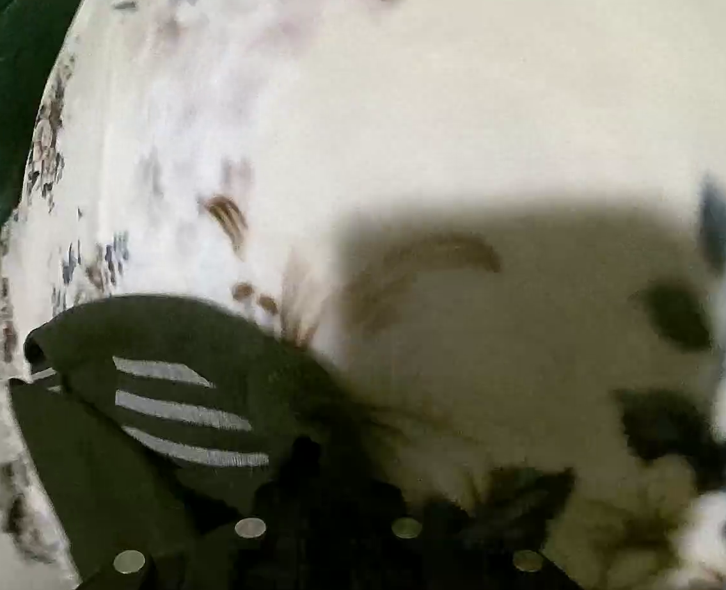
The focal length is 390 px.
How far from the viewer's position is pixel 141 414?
14.7 cm

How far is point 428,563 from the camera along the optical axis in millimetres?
69

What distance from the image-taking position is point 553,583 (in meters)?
0.059

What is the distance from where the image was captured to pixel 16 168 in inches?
14.51

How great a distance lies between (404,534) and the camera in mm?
79

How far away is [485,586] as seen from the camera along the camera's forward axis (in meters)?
0.061
